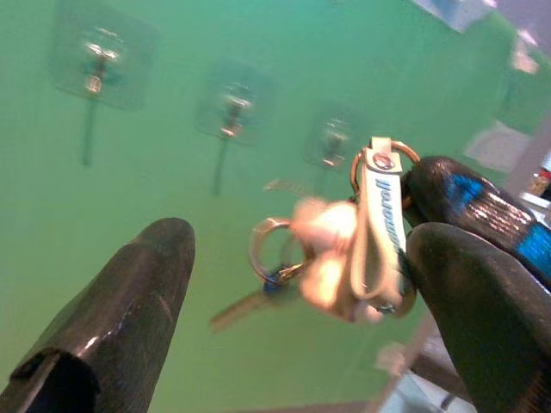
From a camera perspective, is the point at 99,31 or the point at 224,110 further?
the point at 224,110

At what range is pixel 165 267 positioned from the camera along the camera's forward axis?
0.236ft

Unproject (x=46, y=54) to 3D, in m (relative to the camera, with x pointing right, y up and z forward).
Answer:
(-0.193, 0.126, 0.291)

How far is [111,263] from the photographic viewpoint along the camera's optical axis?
7.1 centimetres

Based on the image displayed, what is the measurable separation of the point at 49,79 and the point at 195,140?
0.447 feet

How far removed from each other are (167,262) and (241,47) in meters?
0.33

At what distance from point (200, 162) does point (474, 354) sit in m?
0.34

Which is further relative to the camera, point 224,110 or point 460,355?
point 224,110

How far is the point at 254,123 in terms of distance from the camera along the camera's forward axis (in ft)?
1.27

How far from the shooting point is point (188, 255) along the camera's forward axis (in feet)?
0.28

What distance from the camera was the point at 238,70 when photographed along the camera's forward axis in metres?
0.36

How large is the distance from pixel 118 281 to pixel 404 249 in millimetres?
73

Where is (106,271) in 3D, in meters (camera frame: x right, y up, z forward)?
(-0.034, -0.013, 0.069)

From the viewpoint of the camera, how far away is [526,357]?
0.06 metres

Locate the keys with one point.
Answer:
(335, 259)

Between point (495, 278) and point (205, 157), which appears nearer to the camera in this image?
point (495, 278)

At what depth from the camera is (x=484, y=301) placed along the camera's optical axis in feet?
0.23

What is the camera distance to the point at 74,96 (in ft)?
1.02
